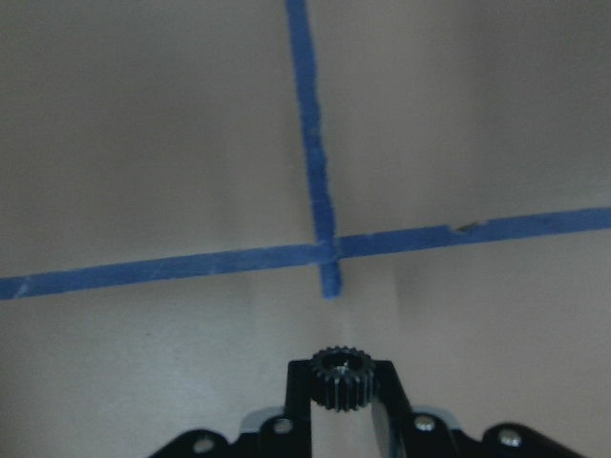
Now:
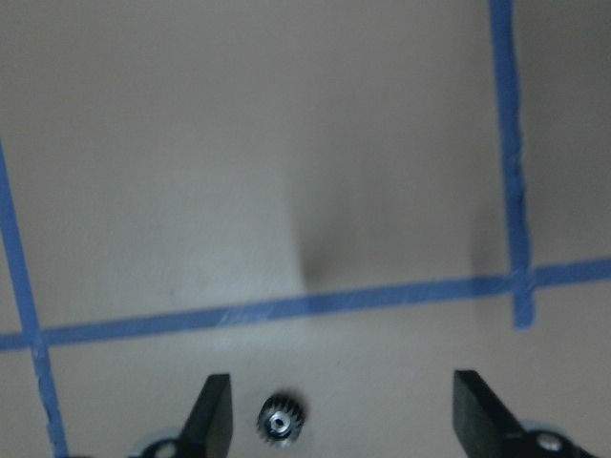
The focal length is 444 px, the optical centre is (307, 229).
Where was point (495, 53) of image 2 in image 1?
out of view
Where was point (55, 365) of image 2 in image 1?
out of view
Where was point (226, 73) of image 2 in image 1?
out of view
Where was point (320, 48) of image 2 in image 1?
out of view
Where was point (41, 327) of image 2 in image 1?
out of view
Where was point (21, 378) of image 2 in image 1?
out of view
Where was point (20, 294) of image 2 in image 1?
out of view
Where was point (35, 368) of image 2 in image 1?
out of view
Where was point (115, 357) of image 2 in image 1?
out of view
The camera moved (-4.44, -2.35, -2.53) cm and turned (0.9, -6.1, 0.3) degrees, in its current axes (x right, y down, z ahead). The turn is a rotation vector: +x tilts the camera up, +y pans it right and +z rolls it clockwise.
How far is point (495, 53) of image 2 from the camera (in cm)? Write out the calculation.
In image 1: out of view, so can't triangulate
Depth by eye ≈ 19.0 cm
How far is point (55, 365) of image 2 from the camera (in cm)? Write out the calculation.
In image 1: out of view, so can't triangulate
Depth by eye ≈ 23.2 cm
